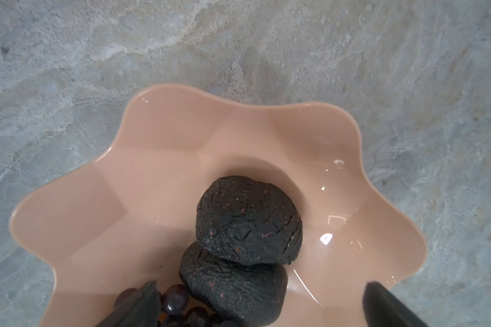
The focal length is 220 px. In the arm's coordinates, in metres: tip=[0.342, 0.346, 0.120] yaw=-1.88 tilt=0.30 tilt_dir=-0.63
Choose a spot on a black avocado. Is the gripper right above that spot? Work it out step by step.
Black avocado: at (249, 222)
Spot straight below the gripper: (259, 240)
Offset right in the picture ≈ -0.007 m
Offset up in the picture ≈ 0.012 m
Picture right, in the arm's axes = (cos(yaw), sin(yaw)) = (cos(-1.88), sin(-1.88)) = (-0.304, -0.953)
Picture up, in the arm's axes = (-sin(yaw), cos(yaw)) = (0.953, -0.304)
Move = offset right × picture right + offset up × picture up = -0.007 × (-0.304, -0.953) + 0.012 × (0.953, -0.304) = (0.014, 0.003) m
New position = tip + move = (0.342, 0.346) + (0.014, 0.003) = (0.356, 0.349) m
Distance to move = √(0.014² + 0.003²) = 0.014 m
Lined up (within 0.02 m)? 0.014 < 0.02, so yes
